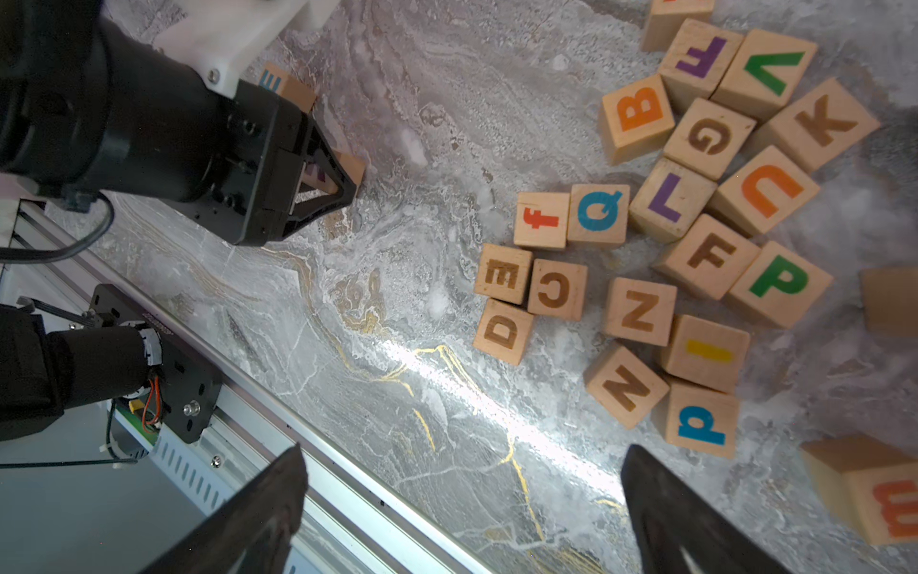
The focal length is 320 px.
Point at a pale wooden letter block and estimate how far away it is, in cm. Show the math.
Pixel: (626, 387)
Endpoints: (603, 406), (644, 363)
Apparent size = sqrt((644 - 603)^2 + (406 - 363)^2) = 59 px
Real size: about 3.0 cm
Depth = focal length * real size / apparent size = 320 * 3.0 / 59 = 16.3 cm
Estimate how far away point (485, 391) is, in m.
0.225
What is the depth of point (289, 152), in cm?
15.3
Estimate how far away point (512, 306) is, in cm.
19.2
